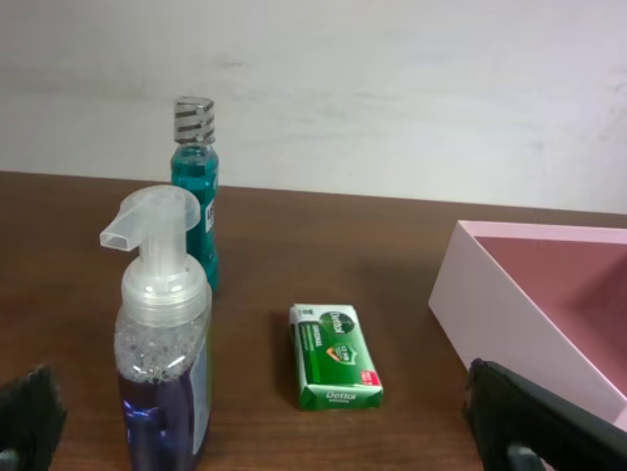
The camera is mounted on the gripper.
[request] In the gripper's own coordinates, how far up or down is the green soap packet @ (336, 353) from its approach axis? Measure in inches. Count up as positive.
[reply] -5.6
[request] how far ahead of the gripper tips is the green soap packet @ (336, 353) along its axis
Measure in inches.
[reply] 6.7
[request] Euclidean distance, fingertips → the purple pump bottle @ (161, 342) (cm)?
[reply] 11.0
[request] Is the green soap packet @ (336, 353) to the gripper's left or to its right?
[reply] right
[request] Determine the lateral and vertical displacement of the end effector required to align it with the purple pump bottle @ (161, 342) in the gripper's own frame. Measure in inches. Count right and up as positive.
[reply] [-1.9, -2.2]
